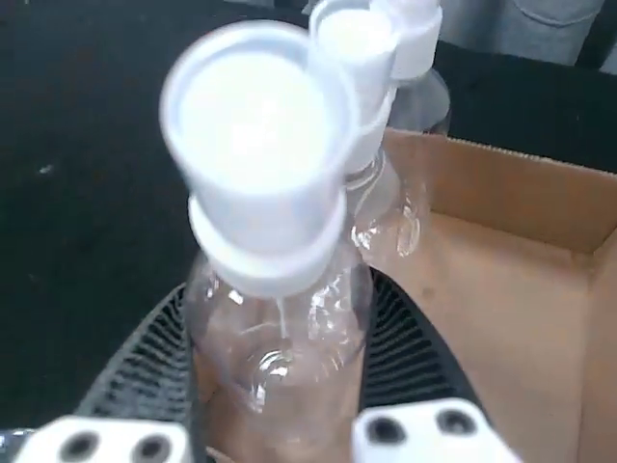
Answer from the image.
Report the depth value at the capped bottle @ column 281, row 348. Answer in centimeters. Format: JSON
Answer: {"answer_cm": 10.2}
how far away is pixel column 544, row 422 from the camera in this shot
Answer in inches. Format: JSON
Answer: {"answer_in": 7.0}
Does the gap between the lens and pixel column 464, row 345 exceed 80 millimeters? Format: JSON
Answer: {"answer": true}
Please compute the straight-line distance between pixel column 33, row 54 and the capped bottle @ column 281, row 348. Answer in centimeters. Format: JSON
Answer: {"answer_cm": 46.6}
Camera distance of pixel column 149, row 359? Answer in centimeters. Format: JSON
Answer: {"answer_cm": 9.5}
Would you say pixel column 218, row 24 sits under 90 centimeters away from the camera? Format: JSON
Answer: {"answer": true}
